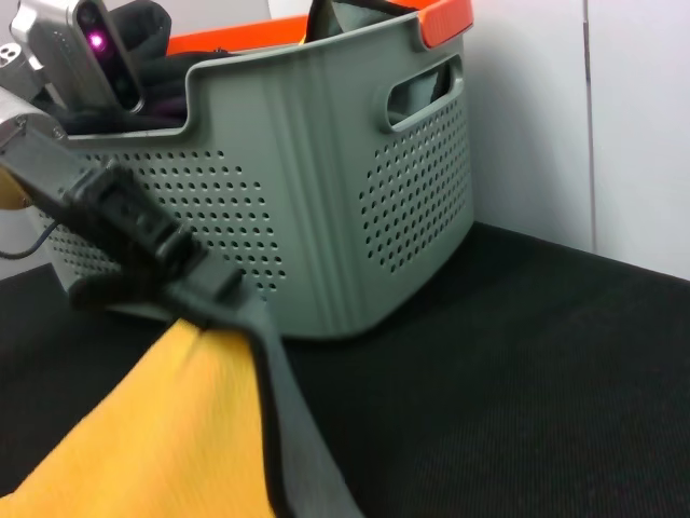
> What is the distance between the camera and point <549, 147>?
Estimated at 56.1 cm.
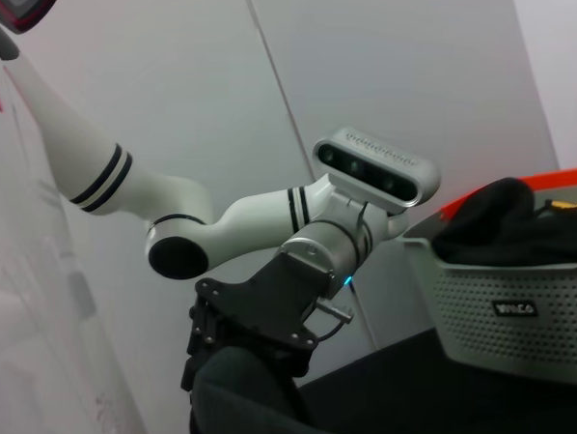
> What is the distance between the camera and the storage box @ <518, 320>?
Estimated at 67.2 cm.
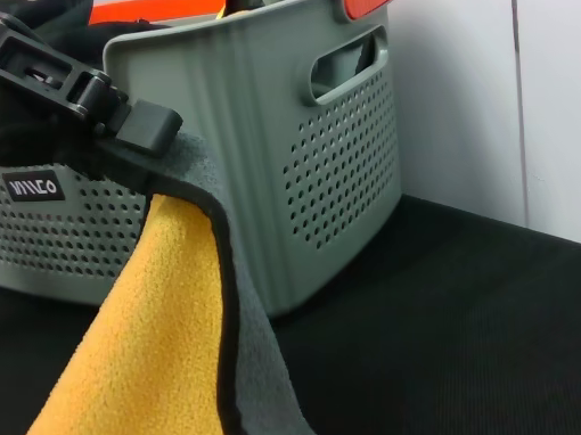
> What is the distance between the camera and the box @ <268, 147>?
Estimated at 40.8 cm.
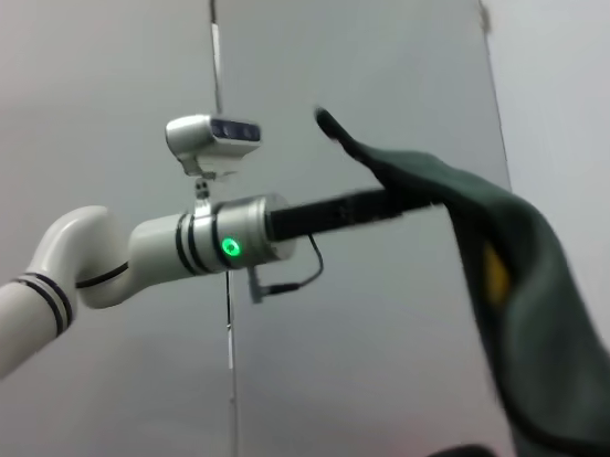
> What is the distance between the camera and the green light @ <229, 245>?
Estimated at 53.0 cm.
